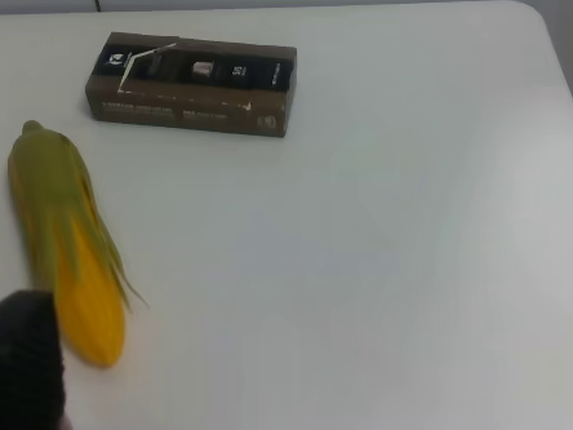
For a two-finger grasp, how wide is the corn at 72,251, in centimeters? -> 4.9 cm wide.
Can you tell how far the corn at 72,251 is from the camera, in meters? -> That's 0.473 m.
